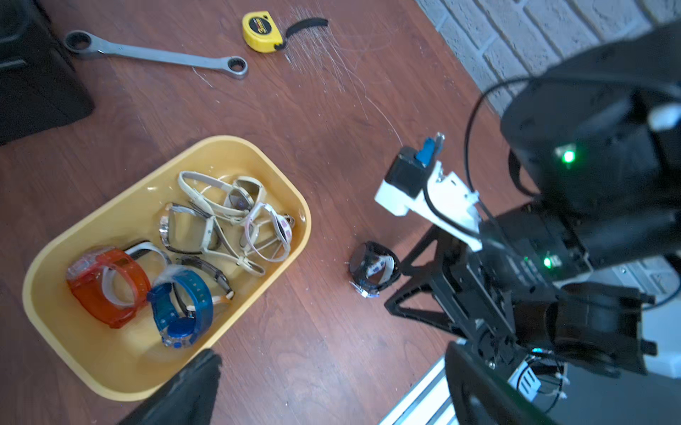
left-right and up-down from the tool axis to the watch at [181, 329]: 16.5 centimetres left, 12.8 centimetres down
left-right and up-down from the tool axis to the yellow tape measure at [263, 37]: 11.5 centimetres left, 15.4 centimetres up
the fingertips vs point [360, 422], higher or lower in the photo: higher
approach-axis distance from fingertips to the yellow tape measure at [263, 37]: 39.2 centimetres
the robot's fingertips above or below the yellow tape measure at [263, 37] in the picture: below
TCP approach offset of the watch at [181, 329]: 11.3 centimetres
